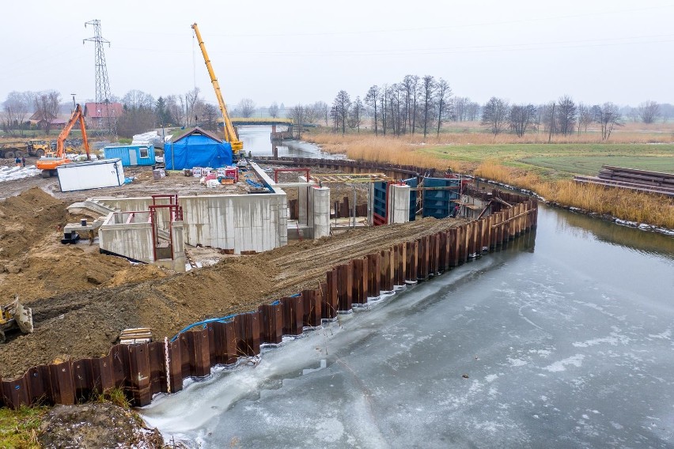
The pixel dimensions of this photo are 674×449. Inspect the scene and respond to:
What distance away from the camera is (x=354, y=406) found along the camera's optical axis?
1027 cm

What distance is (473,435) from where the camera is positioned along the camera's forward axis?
941 centimetres

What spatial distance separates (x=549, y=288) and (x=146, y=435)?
13.9m

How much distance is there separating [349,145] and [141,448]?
67.5 meters

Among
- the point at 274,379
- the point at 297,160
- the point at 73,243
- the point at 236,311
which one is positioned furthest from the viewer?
the point at 297,160

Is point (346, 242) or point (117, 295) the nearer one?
point (117, 295)

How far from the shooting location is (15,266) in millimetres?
16172

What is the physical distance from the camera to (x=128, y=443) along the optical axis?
26.2ft

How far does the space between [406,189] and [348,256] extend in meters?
8.76

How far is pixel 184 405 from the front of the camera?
33.1ft

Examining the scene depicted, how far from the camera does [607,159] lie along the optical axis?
2020 inches

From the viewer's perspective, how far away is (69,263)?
15773mm

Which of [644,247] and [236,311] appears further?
[644,247]

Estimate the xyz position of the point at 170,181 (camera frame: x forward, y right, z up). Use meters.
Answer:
(30.03, -9.78, 2.53)

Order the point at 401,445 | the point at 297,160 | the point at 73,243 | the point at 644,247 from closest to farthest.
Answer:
the point at 401,445
the point at 73,243
the point at 644,247
the point at 297,160

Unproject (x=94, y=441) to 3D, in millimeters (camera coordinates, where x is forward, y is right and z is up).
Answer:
(7820, -3710, -3323)

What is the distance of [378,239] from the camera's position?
2083 centimetres

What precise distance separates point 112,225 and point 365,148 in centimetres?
4151

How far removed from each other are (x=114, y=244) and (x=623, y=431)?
16.2m

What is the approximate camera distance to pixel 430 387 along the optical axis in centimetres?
1101

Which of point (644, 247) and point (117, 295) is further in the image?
point (644, 247)

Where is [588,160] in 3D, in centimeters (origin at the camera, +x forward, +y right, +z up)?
(5022, 2468, 626)

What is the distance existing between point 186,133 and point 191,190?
10.1 metres
